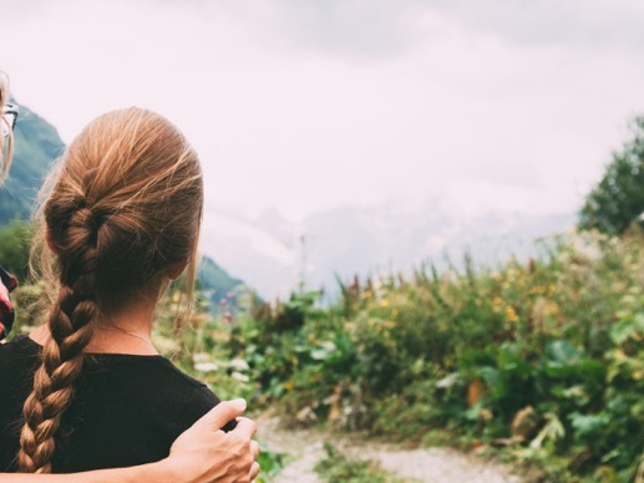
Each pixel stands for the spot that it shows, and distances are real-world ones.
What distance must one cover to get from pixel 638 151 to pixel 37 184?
2047cm

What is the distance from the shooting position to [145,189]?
1.37 m

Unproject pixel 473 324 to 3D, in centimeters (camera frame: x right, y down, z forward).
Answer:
(137, 76, 816)

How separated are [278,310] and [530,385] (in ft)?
12.5

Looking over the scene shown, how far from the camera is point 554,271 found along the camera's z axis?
904cm

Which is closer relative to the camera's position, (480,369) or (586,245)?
(480,369)

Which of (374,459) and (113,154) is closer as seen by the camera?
(113,154)

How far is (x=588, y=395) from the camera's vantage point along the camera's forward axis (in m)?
6.60

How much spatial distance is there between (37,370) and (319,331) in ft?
28.3

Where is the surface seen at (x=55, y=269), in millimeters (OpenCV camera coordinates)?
(-475, 50, 1503)

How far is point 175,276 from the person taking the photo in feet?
4.93

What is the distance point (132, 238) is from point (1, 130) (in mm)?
395

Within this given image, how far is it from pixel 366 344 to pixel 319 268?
199cm

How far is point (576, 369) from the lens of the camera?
6.81 meters

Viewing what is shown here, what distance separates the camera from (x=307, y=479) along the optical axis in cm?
689

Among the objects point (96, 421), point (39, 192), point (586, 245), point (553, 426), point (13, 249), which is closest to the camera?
point (96, 421)

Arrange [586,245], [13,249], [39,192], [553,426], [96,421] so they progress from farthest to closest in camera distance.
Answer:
[586,245], [553,426], [13,249], [39,192], [96,421]

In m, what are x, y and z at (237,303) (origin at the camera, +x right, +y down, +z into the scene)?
(-1.12, 0.80, 11.27)

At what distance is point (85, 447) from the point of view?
4.33ft

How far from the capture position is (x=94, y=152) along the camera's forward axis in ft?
4.62

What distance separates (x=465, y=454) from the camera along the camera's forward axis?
712 centimetres

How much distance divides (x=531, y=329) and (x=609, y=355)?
1318mm

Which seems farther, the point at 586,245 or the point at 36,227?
the point at 586,245
